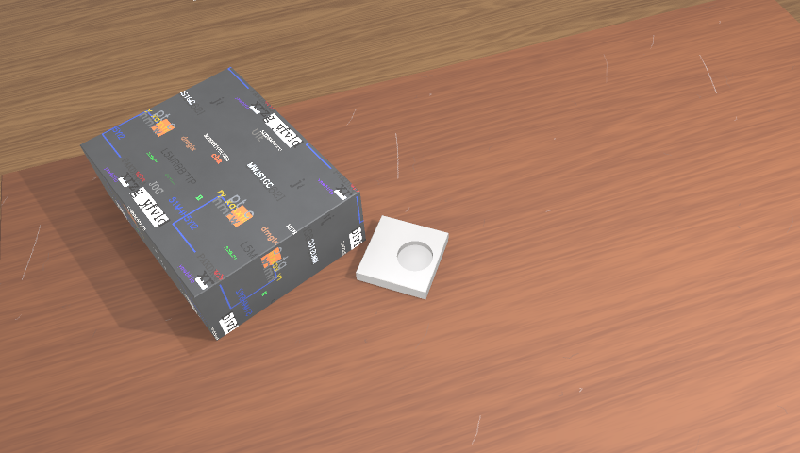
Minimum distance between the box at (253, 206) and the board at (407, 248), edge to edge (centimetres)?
Approximately 0.8 centimetres
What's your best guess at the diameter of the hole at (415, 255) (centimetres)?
Approximately 3.5 centimetres
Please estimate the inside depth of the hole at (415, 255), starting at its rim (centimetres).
Approximately 0.7 centimetres
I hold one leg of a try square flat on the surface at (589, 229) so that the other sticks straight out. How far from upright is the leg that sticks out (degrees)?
Approximately 0°
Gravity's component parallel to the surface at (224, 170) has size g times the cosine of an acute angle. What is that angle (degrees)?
Approximately 90°
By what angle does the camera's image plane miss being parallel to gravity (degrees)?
Approximately 54°
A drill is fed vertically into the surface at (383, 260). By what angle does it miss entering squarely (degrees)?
Approximately 0°
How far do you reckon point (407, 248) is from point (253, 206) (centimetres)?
Approximately 15.7 centimetres
